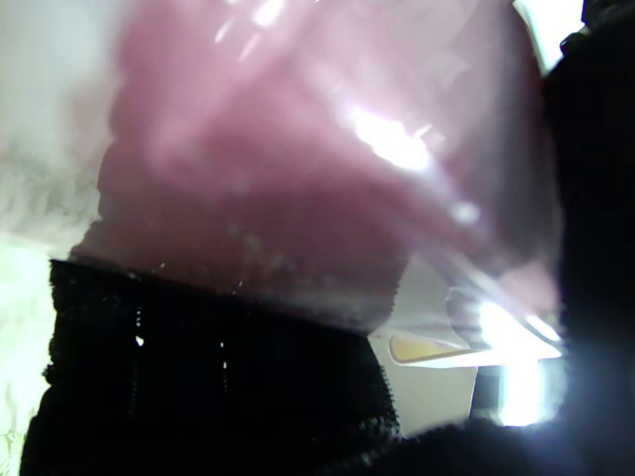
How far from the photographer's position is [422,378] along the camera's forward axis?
891mm

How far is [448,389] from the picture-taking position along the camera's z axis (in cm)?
95.2

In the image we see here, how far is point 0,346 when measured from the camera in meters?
0.442

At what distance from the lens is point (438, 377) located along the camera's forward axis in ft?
3.066
